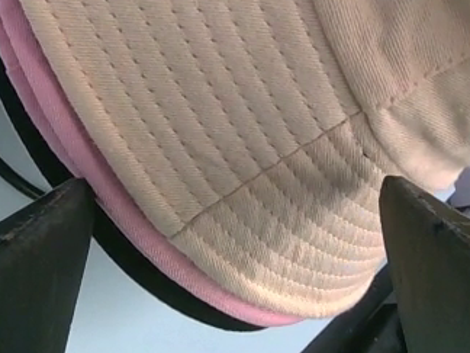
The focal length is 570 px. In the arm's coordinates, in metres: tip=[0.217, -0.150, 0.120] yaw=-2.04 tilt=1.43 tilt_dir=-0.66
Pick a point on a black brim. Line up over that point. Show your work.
Black brim: at (135, 263)
Spot straight below the gripper: (231, 185)
Error right in the picture: about -0.009 m
Error up in the picture: about -0.019 m
Picture right, in the arm's axes = (cos(yaw), sin(yaw)) = (cos(-2.04), sin(-2.04)) = (-0.452, -0.892)
Picture up, in the arm's axes = (-sin(yaw), cos(yaw)) = (0.892, -0.452)
Move = error right * picture right + error up * picture up = -0.009 * (-0.452, -0.892) + (-0.019) * (0.892, -0.452) = (-0.013, 0.017) m
Target = tip + move = (0.217, -0.150) + (-0.013, 0.017) = (0.204, -0.133) m
Length of the move = sqrt((-0.013)^2 + 0.017^2) = 0.021 m
Lined up already (within 0.02 m)? 0.021 >= 0.02, so no
